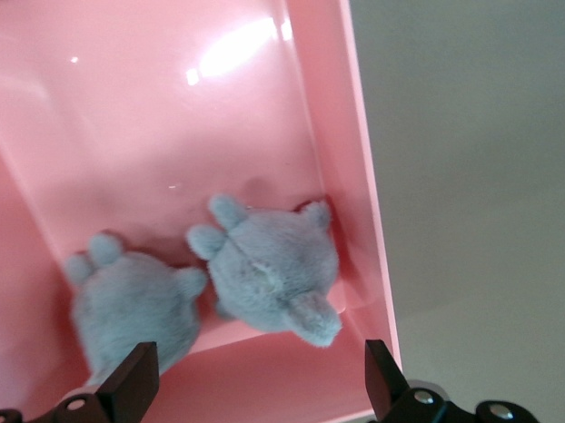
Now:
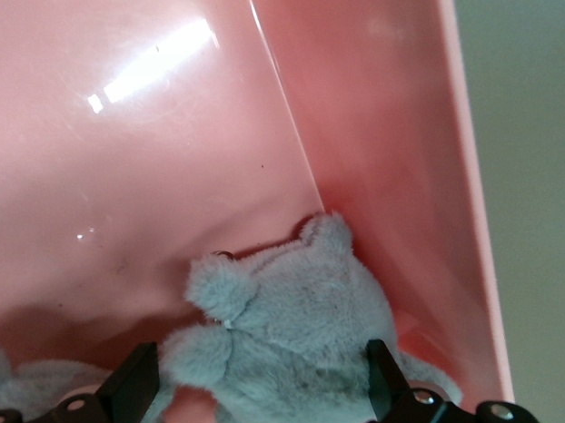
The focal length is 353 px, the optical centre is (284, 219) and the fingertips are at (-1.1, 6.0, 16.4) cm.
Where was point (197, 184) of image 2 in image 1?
[244, 162]
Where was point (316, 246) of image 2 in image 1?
[300, 215]
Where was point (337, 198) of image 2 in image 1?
[330, 193]
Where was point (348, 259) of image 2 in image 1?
[314, 228]
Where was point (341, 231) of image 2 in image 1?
[321, 212]
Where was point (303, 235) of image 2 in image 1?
[302, 211]
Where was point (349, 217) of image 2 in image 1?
[336, 211]
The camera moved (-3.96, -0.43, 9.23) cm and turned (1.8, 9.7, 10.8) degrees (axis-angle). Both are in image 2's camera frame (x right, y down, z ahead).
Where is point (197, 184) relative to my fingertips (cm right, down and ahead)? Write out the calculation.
In image 1: (244, 162)
Lens distortion: small
With the camera's turn undone = (244, 162) rotated by (-1.8, -9.7, -10.8) degrees = (173, 186)
Disparity in x = 173 − 197 = -24 px
Pixels from centre = 173 − 284 = -111 px
Depth = (focal length × move right − pixels from centre × move ahead) / disparity = (353 × (-3.96) − (-111) × 9.23) / (-24) = (-1397.88 − (-1024.53)) / (-24) = -373.35 / (-24) = 15.6 cm
Right of the camera = (x − centre x) × depth / focal length = (197 − 284) × 15.6 / 353 = -3.8 cm
Down from the camera = (y − centre y) × depth / focal length = (184 − 219) × 15.6 / 353 = -1.5 cm
Offset = (right, down, depth) − fingertips = (-3.8, -1.5, 15.6) − (-1.1, 6.0, 16.4) = (-2.7, -7.5, -0.8) cm
Is that point where the fingertips would close? no
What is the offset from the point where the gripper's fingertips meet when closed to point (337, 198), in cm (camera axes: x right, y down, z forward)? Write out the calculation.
In image 1: (330, 193)
Lens distortion: small
With the camera's turn undone = (330, 193) rotated by (-1.8, -9.7, -10.8) degrees = (266, 202)
Disparity in x = 266 − 337 = -71 px
Pixels from centre = 266 − 284 = -18 px
Depth = (focal length × move right − pixels from centre × move ahead) / disparity = (353 × (-3.96) − (-18) × 9.23) / (-71) = (-1397.88 − (-166.14)) / (-71) = -1231.74 / (-71) = 17.3 cm
Right of the camera = (x − centre x) × depth / focal length = (337 − 284) × 17.3 / 353 = 2.6 cm
Down from the camera = (y − centre y) × depth / focal length = (198 − 219) × 17.3 / 353 = -1.0 cm
Offset = (right, down, depth) − fingertips = (2.6, -1.0, 17.3) − (-1.1, 6.0, 16.4) = (3.7, -7.0, 0.9) cm
Is that point where the fingertips would close? no
